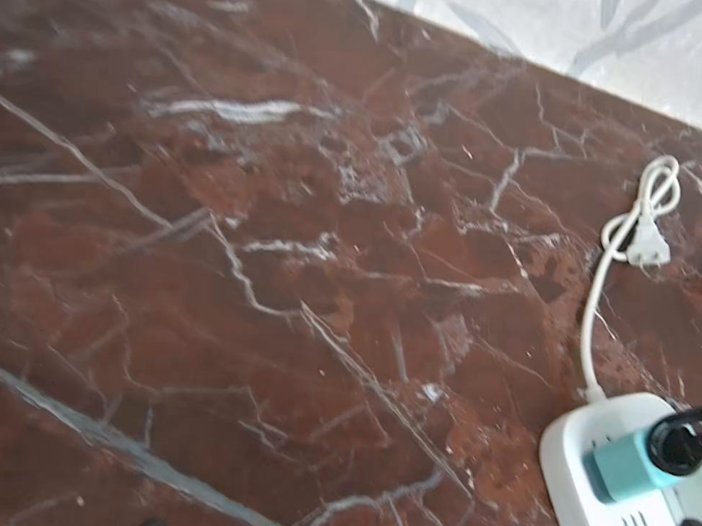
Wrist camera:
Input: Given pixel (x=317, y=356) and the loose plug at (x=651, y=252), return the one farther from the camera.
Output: That would be the loose plug at (x=651, y=252).
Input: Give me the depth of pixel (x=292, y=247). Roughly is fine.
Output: It's 32 centimeters away.
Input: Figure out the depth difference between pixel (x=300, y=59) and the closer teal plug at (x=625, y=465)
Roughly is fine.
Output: My estimate is 19 centimeters.
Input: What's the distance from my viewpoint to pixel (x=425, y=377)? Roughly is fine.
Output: 29 centimeters, roughly.
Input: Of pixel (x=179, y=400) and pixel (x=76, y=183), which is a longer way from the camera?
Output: Pixel (x=76, y=183) is the more distant one.
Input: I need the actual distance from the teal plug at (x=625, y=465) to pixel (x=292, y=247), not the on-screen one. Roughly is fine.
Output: It's about 22 centimeters.
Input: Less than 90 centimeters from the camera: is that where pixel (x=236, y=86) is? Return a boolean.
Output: true
